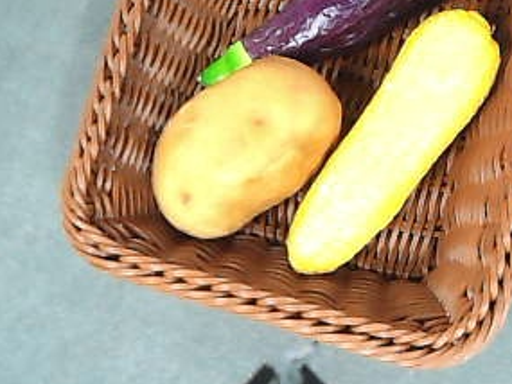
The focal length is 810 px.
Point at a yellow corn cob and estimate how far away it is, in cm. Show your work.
Pixel: (437, 83)
Edges: (312, 272), (479, 16)
Apparent size = sqrt((479 - 312)^2 + (272 - 16)^2) = 306 px
Real size ≈ 13.1 cm
Depth = focal length * real size / apparent size = 810 * 13.1 / 306 = 34.7 cm
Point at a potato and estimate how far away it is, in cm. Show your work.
Pixel: (247, 142)
Edges: (157, 200), (332, 88)
Apparent size = sqrt((332 - 157)^2 + (200 - 88)^2) = 208 px
Real size ≈ 9.1 cm
Depth = focal length * real size / apparent size = 810 * 9.1 / 208 = 35.4 cm
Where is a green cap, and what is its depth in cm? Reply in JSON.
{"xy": [234, 58], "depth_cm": 37.4}
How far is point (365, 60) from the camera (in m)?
0.40
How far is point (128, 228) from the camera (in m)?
0.36
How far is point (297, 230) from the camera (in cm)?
35.3
